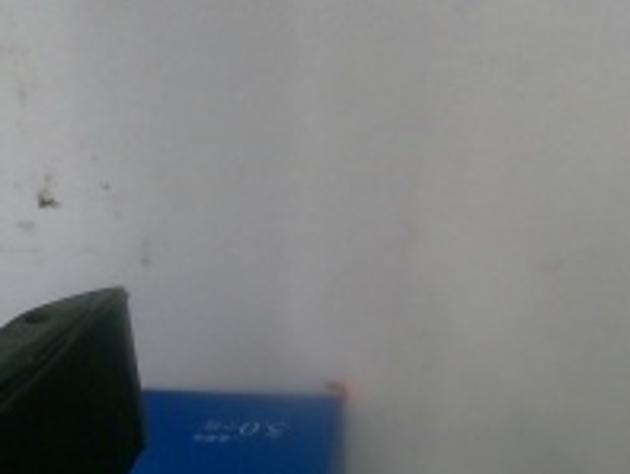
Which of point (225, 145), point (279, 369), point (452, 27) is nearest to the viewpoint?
point (452, 27)

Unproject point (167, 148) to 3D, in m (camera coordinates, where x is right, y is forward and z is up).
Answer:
(-0.054, 0.273, 0.032)

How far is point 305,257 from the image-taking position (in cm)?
27.8

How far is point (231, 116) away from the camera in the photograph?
0.27m

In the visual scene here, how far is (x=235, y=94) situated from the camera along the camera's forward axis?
0.865 feet

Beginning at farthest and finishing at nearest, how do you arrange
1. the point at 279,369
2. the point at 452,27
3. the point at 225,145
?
the point at 279,369 > the point at 225,145 > the point at 452,27

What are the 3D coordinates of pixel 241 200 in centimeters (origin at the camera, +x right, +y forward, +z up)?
(-2.7, 27.4, 1.4)

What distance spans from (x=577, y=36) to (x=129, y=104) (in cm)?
16.4

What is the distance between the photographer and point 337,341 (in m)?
0.29

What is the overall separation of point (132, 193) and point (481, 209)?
0.13 meters

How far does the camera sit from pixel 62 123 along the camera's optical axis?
27.5cm

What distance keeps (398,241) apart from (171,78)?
10.2cm

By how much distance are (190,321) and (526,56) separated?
0.17 meters

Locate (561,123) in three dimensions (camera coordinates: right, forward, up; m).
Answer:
(0.091, 0.250, 0.042)

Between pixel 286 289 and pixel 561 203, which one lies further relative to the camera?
pixel 286 289

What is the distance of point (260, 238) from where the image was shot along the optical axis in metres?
0.28

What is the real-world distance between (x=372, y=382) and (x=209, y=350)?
0.227 feet

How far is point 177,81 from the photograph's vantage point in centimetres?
26.5

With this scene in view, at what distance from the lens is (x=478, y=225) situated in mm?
265

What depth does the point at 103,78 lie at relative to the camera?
0.27 metres

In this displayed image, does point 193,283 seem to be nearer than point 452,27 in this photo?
No

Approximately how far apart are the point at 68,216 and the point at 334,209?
0.10 meters
